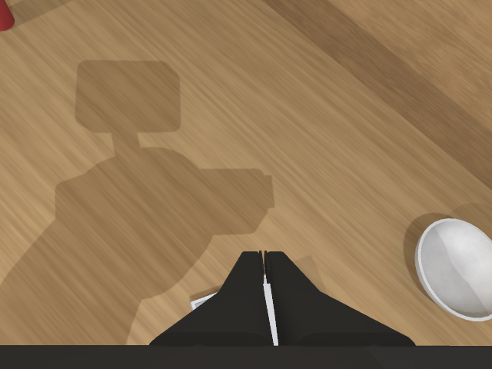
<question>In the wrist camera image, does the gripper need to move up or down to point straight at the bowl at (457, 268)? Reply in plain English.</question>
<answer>Per the wrist feed, pointing the jaws at the bowl at (457, 268) needs a move down.</answer>
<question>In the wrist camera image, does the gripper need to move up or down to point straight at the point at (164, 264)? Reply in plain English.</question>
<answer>Per the wrist feed, pointing the jaws at the point at (164, 264) needs a move down.</answer>
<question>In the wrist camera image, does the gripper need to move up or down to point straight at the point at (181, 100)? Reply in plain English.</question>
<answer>Per the wrist feed, pointing the jaws at the point at (181, 100) needs a move up.</answer>
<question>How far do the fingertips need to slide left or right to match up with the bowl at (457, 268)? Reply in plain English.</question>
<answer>The lateral move that lines the hand up with the bowl at (457, 268) is 0.221 metres right.</answer>
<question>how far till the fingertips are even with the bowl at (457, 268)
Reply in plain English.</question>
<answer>The forward distance from the fingertips along the tool axis to the bowl at (457, 268) is 0.205 metres.</answer>
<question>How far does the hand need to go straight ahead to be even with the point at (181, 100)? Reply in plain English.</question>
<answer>Counting only the direction the gripper points, the point at (181, 100) is ahead of the jaw tips by 0.278 metres.</answer>
